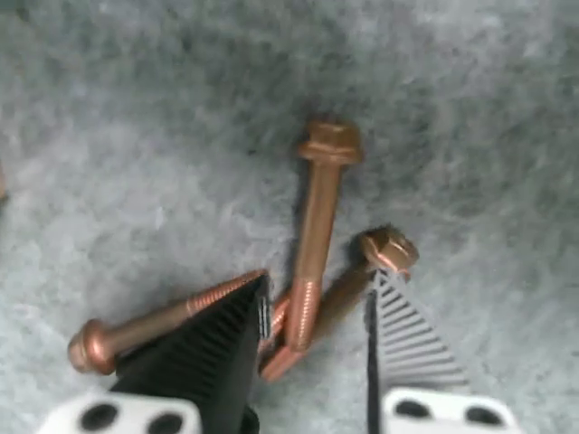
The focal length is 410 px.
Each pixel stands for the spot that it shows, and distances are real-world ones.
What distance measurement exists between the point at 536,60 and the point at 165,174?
11.7 centimetres

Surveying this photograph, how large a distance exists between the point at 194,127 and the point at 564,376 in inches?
6.94

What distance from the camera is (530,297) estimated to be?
6.01 inches

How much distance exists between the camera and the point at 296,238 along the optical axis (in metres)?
0.142

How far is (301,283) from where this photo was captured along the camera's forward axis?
140 mm

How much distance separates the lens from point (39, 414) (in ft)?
0.609

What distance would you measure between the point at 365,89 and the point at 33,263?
0.431 ft

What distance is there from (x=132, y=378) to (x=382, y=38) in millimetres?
106

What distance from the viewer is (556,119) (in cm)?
12.4

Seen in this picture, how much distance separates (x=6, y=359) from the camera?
0.171 metres

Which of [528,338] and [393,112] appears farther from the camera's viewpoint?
[528,338]

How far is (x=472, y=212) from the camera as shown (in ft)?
0.454

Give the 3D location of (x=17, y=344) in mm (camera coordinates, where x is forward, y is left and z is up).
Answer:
(167, 111, -52)

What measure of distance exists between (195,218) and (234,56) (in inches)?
2.13

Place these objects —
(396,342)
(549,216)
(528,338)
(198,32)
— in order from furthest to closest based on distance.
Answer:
(528,338)
(549,216)
(198,32)
(396,342)

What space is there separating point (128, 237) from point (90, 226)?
1.3 cm

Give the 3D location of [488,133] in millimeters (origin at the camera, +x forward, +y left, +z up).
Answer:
(126, -61, 26)

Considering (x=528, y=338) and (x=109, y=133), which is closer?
(x=109, y=133)

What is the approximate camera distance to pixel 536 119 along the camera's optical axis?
0.124 meters

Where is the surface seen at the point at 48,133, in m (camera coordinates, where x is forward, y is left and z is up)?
(0.128, 0.075, 0.026)

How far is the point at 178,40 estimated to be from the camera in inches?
4.56

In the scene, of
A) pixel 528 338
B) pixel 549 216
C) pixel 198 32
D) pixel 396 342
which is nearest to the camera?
pixel 396 342

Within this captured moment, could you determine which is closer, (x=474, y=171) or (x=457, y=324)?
(x=474, y=171)
